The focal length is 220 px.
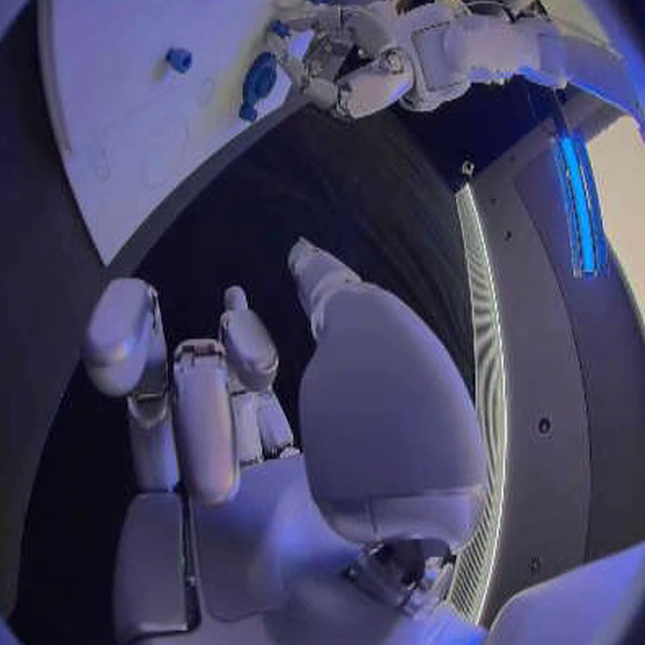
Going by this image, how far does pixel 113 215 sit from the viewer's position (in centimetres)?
12.5

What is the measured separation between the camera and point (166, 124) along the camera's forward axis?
0.130 meters

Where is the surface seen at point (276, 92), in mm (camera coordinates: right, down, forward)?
(-71, -318, 292)

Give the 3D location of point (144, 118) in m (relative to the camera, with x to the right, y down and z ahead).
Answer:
(-0.130, -0.126, 0.102)

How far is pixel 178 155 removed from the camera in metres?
0.173

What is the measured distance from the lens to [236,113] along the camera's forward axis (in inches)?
9.01

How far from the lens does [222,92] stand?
0.562ft

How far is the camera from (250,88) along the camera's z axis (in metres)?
0.202

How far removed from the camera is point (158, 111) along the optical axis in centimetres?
11.2

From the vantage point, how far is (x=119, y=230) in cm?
14.3

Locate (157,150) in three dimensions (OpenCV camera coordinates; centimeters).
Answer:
(-14.5, -12.7, 13.8)

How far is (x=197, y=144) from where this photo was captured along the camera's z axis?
19.6cm
